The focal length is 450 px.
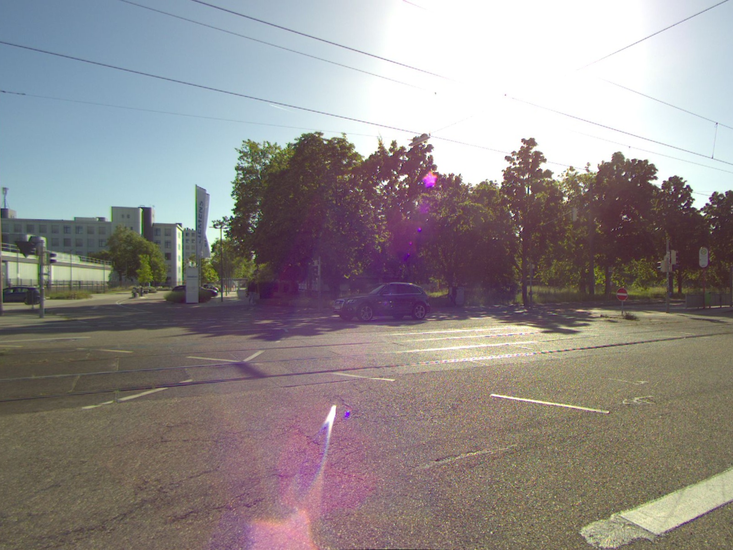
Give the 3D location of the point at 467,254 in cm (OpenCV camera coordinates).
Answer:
(912, -175, 4017)

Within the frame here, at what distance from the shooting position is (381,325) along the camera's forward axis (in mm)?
14701

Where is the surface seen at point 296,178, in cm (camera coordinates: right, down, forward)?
(-493, -658, 3243)

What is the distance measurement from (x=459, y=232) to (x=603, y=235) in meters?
15.8

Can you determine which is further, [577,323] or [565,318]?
[565,318]

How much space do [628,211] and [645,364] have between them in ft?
127

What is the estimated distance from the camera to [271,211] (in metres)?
33.7

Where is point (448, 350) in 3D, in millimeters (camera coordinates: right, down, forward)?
(1722, 1532, 9392)

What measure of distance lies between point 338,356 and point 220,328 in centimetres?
619

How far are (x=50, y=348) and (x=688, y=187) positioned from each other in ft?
194

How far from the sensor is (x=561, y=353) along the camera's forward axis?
9308 mm

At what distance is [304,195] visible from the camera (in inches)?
1241

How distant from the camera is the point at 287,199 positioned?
32834 millimetres

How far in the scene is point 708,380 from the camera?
6680mm

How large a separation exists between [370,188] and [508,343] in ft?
68.6

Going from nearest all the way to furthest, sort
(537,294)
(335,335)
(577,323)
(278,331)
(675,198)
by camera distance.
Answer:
(335,335) < (278,331) < (577,323) < (537,294) < (675,198)

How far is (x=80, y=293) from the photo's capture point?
53.9 metres

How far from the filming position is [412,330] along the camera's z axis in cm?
1328

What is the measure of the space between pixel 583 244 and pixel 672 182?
13320mm

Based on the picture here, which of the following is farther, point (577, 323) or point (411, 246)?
point (411, 246)

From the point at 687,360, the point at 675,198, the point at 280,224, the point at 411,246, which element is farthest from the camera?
the point at 675,198

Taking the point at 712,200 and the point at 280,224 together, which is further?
the point at 712,200

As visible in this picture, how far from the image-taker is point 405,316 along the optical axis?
19710 mm
